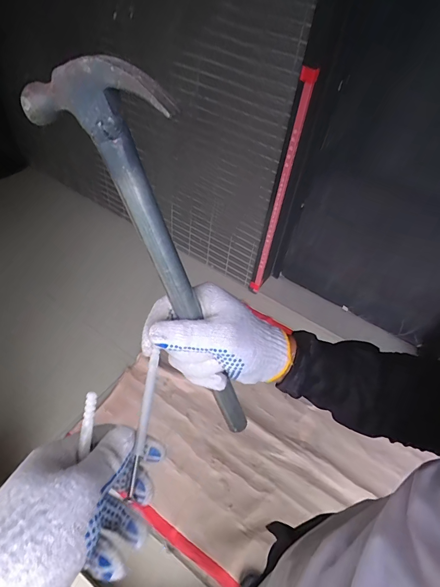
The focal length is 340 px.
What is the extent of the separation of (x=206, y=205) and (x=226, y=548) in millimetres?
1540

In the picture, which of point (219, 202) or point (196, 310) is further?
point (219, 202)

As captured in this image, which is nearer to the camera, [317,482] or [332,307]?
[317,482]

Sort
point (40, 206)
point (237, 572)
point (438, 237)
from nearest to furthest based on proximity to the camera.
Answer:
point (237, 572)
point (438, 237)
point (40, 206)

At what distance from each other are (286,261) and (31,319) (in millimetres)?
1580

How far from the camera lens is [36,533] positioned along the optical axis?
17.7 centimetres

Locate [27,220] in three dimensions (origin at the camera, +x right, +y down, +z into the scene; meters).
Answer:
(-1.114, -0.421, 1.991)

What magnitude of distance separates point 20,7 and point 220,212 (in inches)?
44.22

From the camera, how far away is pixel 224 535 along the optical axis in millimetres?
1245

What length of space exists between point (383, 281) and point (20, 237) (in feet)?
6.483

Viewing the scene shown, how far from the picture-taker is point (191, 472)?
1.356 metres

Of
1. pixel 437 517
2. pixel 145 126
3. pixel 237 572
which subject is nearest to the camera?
pixel 437 517

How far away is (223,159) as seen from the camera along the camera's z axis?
1636 millimetres

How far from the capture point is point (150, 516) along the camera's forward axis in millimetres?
1259

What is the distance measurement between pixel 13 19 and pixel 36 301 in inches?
54.77

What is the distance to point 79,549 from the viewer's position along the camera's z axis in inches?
7.29

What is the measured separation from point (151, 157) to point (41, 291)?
104.4 centimetres

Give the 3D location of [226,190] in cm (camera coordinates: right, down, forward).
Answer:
(3.3, -52.5, 175.5)

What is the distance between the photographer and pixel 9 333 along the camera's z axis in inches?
81.55

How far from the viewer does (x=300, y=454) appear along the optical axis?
1.427 m

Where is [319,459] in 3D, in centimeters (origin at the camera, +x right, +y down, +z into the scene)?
(40.8, 68.0, 141.5)

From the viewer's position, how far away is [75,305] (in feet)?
6.995

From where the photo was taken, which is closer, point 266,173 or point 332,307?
point 266,173
